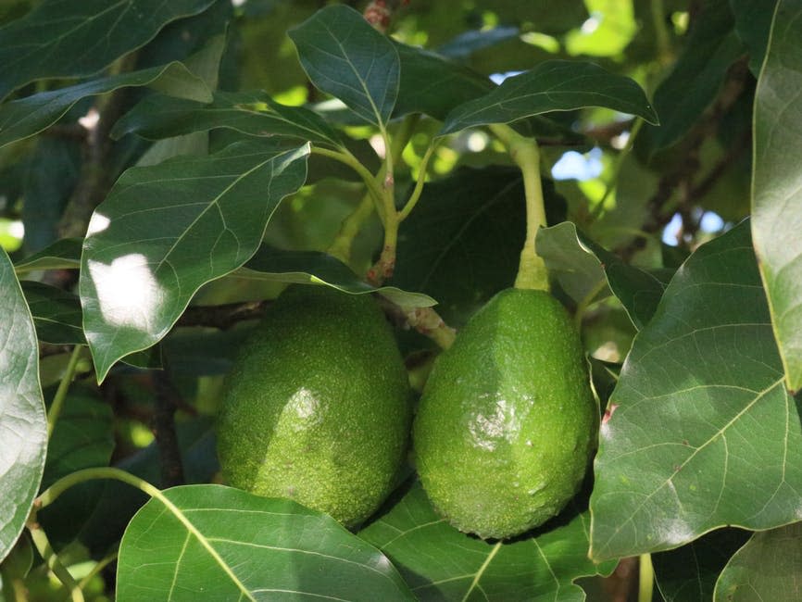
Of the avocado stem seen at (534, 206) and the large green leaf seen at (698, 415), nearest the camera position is the large green leaf.
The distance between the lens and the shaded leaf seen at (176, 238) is 57 centimetres.
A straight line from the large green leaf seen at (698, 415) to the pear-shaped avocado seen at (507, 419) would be 7 centimetres long.
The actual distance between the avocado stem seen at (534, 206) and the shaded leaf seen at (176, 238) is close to 17 centimetres.
